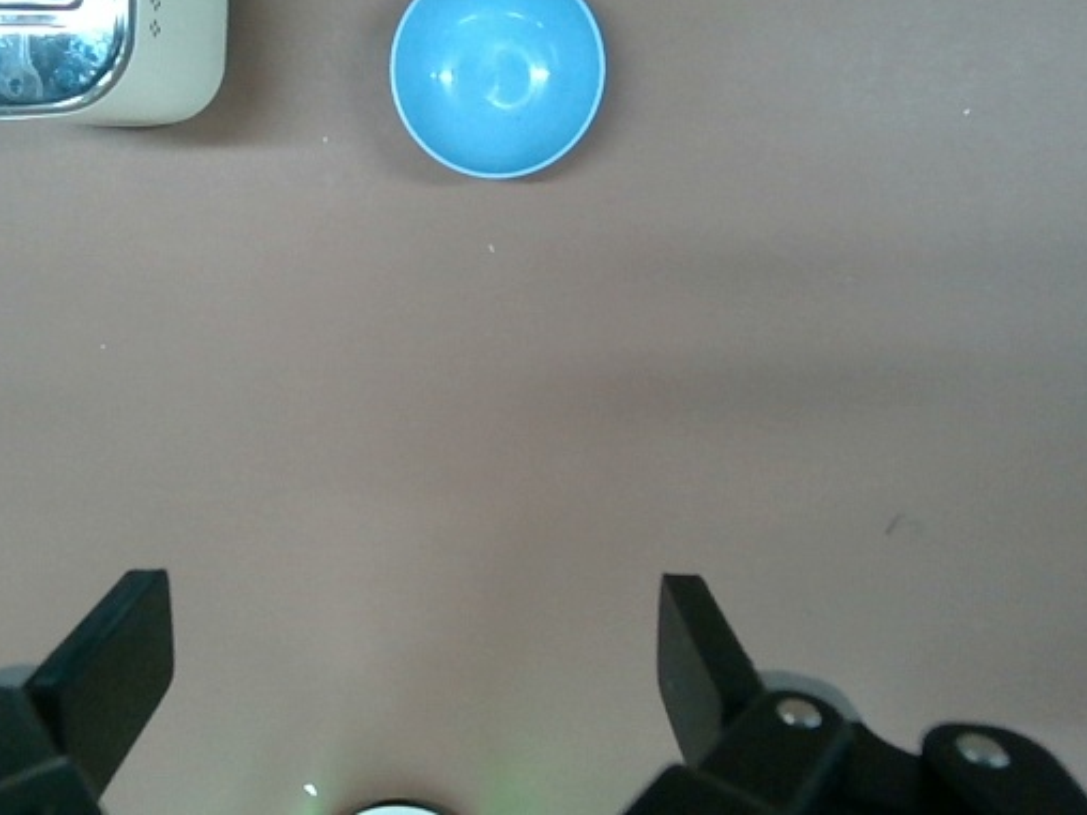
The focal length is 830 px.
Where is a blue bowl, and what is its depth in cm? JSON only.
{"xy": [499, 65], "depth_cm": 56.0}
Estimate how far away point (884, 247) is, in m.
0.591
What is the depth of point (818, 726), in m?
0.101
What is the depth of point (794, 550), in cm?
63.7
